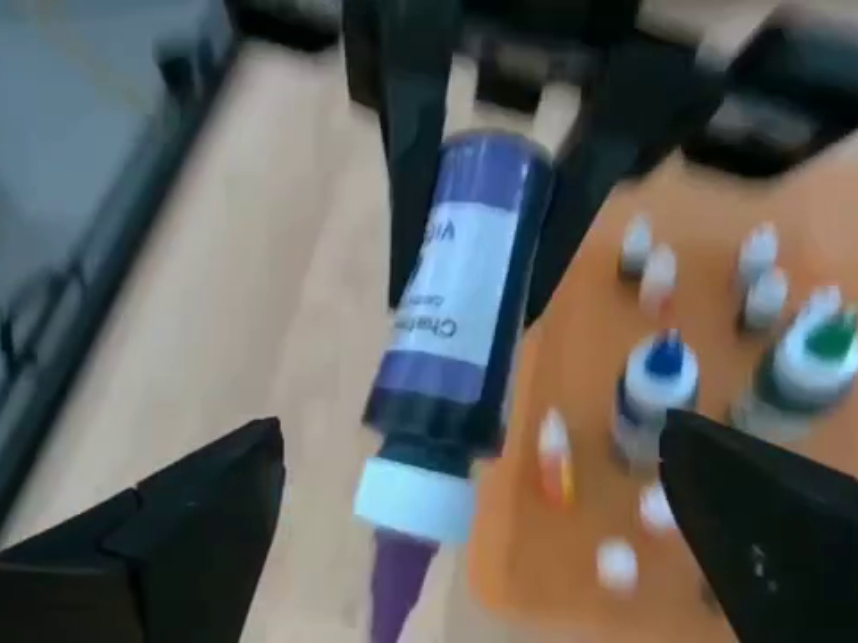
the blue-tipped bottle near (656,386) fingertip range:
15.3 centimetres
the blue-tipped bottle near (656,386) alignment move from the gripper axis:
right: 8.8 centimetres, down: 4.8 centimetres
